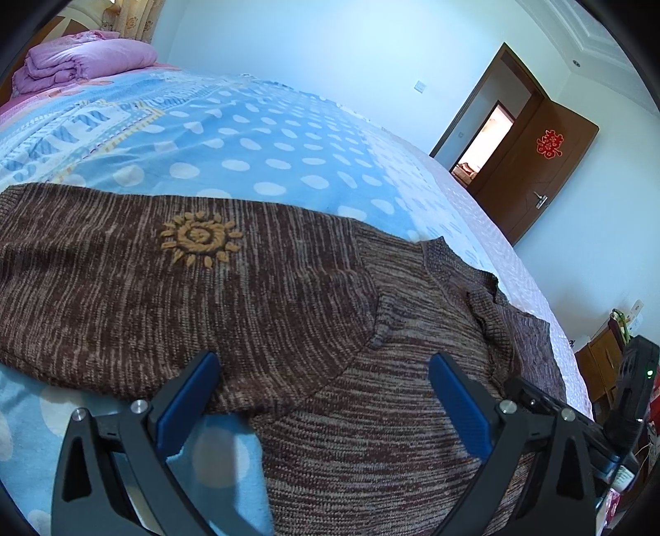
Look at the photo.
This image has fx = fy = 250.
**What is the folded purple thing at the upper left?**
It looks like a folded quilt or blanket.

**Which is closer: the surface at (227,418), the blue polka-dot sheet at (255,141)?**
surface at (227,418)

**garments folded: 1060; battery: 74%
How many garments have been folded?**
1060 garments have been folded.

**How far does the camera sit from the brown marled knit sweater at (288,289)? Measure in centimeters.**
15.0

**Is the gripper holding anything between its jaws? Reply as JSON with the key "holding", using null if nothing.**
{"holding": null}

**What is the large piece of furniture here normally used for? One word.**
Sleeping

